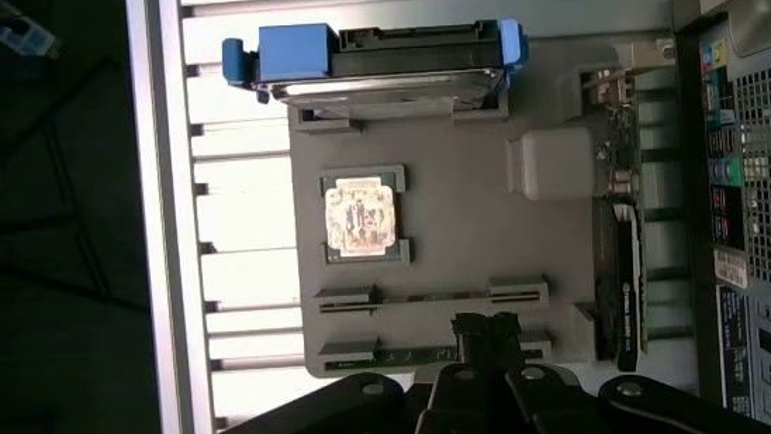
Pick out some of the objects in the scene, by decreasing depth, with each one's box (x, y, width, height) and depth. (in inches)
- CPU chip: [325, 176, 72, 82], 13.7 in
- gray plastic block: [509, 127, 88, 73], 8.8 in

